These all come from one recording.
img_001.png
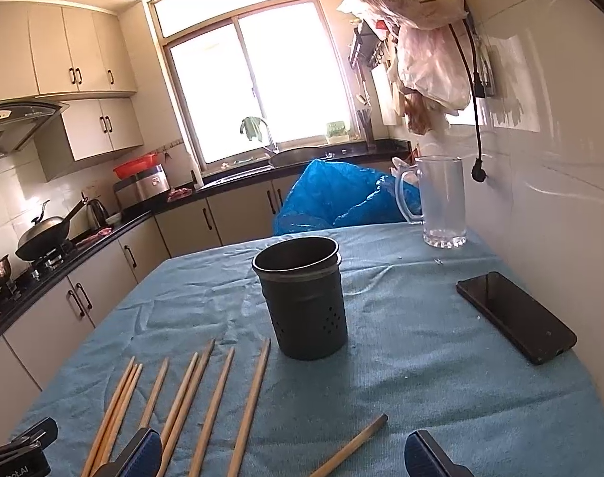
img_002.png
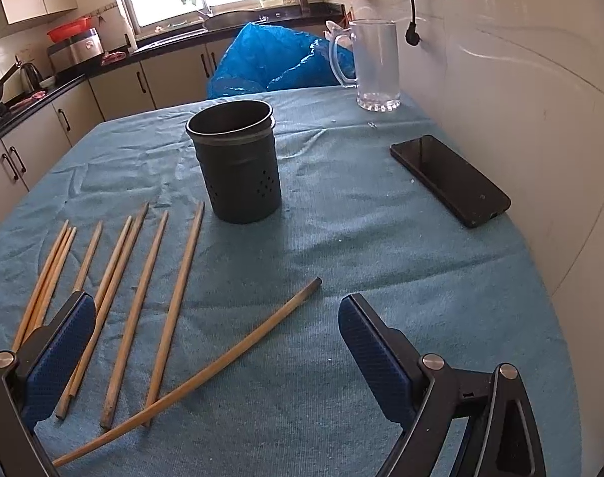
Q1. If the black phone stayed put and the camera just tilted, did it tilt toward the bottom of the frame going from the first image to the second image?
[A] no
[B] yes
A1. B

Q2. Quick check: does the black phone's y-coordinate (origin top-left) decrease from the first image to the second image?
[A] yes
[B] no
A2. A

